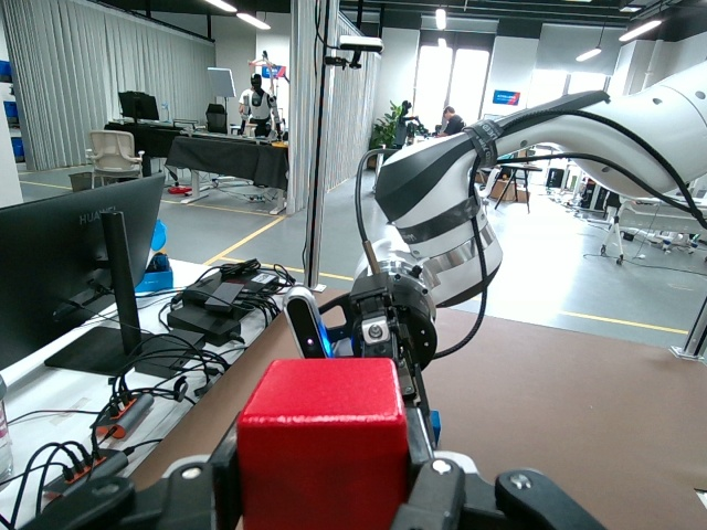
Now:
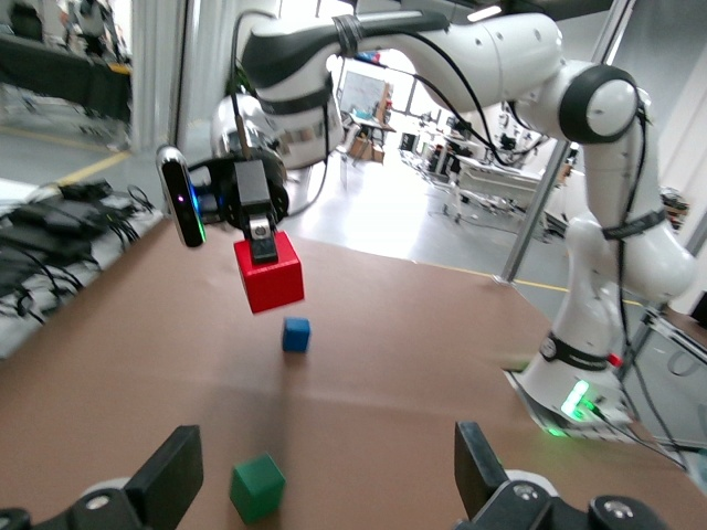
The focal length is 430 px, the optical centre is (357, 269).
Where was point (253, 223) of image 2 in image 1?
moved
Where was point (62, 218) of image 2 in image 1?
[217, 302]
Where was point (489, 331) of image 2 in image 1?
[671, 430]
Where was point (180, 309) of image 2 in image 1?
hidden
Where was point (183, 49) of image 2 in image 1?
[320, 136]
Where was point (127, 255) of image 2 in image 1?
[268, 331]
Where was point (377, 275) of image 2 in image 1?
[519, 349]
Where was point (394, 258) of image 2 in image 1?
[541, 327]
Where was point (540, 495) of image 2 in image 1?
on the gripper
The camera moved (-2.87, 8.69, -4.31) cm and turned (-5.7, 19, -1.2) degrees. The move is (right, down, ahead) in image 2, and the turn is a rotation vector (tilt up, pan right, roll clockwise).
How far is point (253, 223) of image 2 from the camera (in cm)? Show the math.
In image 1: it moved, so can't triangulate
Depth by eye ≈ 39.6 cm
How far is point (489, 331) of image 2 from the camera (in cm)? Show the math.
In image 1: (671, 430)
Lens distortion: small
With the camera's turn undone = (671, 430) rotated by (5.7, -19, 1.2) degrees = (482, 366)
Disparity in y = 366 - 331 = 35 px
Pixels from centre = 366 - 269 = 97 px
Depth = (focal length · move down - pixels from centre · move ahead) / disparity = (430 · 8.69 - 97 · (-4.31)) / 35 = (3736.7 - (-418.07)) / 35 = 4154.77 / 35 = 118.7 cm
